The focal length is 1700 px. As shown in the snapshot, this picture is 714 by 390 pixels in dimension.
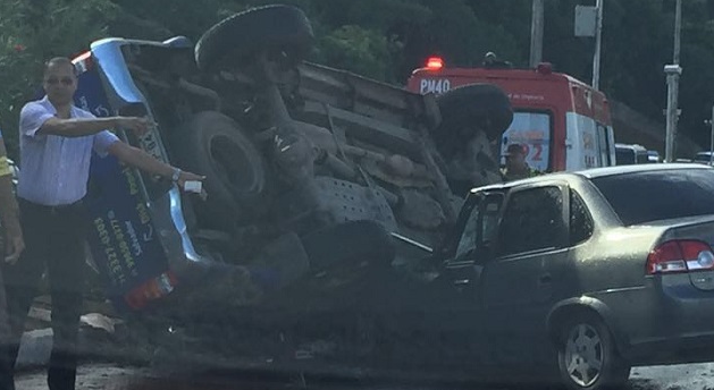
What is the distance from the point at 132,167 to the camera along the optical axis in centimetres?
929

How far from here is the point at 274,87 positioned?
462 inches

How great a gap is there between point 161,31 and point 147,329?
24.7 m

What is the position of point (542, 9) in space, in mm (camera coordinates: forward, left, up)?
(29595, -3235, 3245)

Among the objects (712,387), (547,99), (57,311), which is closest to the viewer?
(57,311)

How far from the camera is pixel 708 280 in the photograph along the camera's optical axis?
29.7ft

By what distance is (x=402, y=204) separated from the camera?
13183mm

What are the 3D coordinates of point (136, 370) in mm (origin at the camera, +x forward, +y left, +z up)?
(10615, 1372, -1093)

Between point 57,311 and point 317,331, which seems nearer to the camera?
point 57,311

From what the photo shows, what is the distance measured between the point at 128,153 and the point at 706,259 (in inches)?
123

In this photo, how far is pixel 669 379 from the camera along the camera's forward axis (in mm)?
10561

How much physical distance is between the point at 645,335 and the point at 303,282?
225 cm

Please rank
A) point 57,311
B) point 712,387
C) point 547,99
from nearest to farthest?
point 57,311 < point 712,387 < point 547,99

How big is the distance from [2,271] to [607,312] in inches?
128

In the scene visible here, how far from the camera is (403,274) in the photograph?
35.6 ft

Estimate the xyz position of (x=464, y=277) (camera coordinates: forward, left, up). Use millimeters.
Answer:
(10584, -673, -514)

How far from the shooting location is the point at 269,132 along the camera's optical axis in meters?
11.5

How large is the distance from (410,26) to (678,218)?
45.7 meters

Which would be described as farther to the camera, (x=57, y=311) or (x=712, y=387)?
(x=712, y=387)

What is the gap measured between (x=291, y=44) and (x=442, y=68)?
765 cm

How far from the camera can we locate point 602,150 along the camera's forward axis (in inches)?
805

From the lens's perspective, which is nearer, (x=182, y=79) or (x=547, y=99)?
(x=182, y=79)

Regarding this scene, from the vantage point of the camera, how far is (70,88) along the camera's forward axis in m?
8.62
